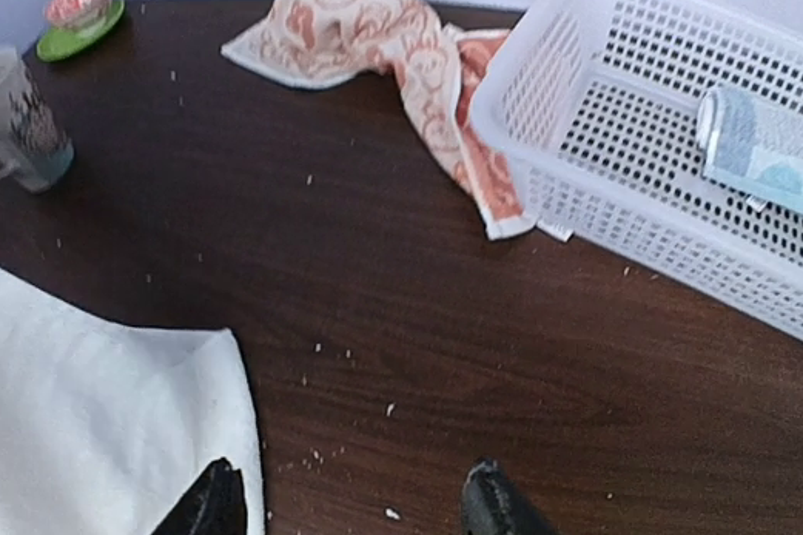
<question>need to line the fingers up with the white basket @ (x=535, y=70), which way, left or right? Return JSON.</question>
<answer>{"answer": "right"}</answer>
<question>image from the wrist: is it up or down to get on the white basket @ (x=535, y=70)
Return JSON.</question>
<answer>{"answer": "up"}</answer>
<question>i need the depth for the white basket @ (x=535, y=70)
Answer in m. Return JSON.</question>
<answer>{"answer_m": 0.365}</answer>
